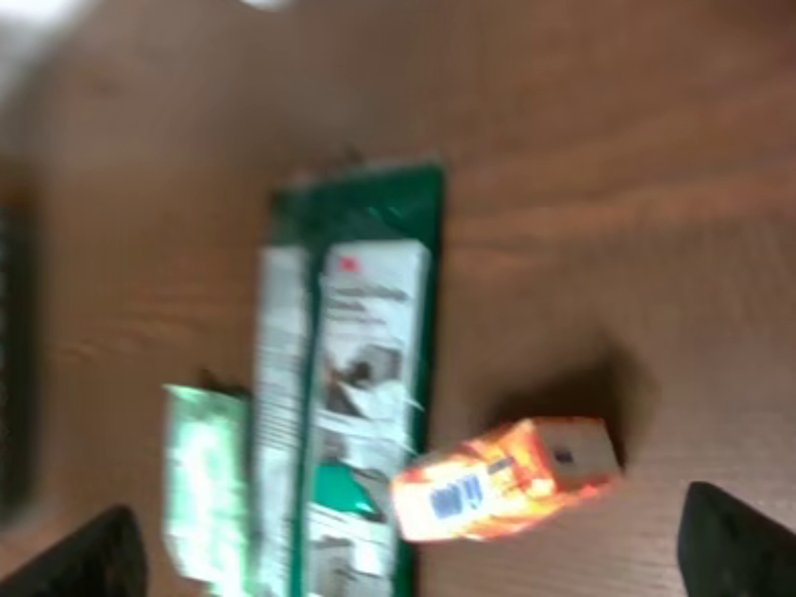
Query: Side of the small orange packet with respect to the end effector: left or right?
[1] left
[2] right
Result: [2] right
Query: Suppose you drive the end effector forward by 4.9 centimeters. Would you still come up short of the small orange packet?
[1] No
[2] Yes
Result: [2] Yes
